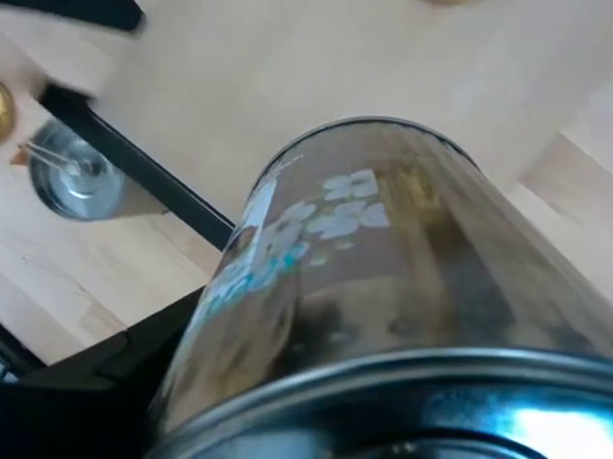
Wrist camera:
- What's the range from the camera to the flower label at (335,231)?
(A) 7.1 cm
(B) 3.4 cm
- (A) 7.1 cm
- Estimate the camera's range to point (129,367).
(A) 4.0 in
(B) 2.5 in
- (B) 2.5 in
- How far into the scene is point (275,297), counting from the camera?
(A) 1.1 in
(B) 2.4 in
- (B) 2.4 in
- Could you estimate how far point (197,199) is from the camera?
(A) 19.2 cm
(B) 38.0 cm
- (A) 19.2 cm
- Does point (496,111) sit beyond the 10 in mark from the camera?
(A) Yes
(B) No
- (B) No
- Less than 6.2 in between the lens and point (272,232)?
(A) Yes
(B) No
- (A) Yes
